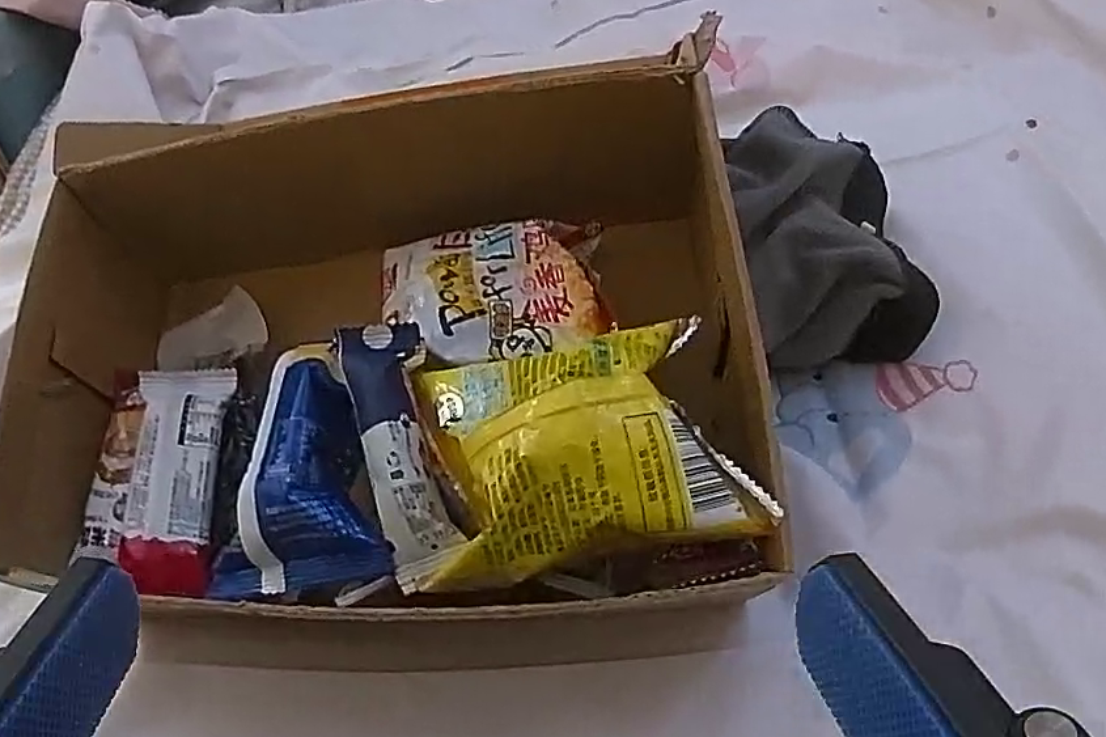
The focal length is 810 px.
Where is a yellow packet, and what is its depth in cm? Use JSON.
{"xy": [597, 465], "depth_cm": 21.6}
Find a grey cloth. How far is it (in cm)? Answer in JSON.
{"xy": [822, 270], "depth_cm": 33.7}
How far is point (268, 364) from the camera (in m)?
0.376
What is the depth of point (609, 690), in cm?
26.5
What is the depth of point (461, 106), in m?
0.297
